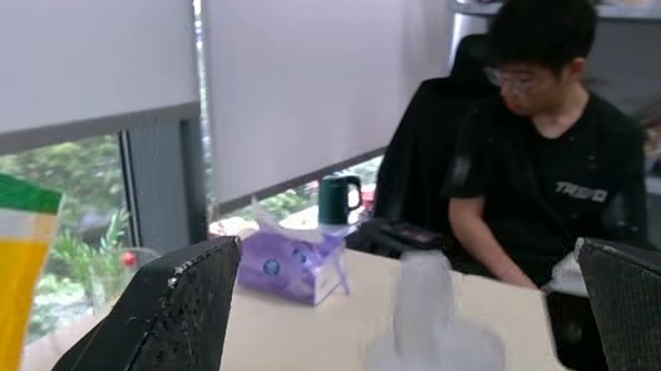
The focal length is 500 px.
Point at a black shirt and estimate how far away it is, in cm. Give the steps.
Position in the image: (555, 191)
Edge pixels: (447, 192), (643, 187)
Size in pixels = sqrt((643 - 447)**2 + (192 - 187)**2) = 196 px
Real size ~ 41.2 cm
Distance from the camera = focal length * real size / size in pixels = 500 * 41.2 / 196 = 105.1 cm
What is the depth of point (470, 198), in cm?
113.1
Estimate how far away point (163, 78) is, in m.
0.899
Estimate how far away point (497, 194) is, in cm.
111.6
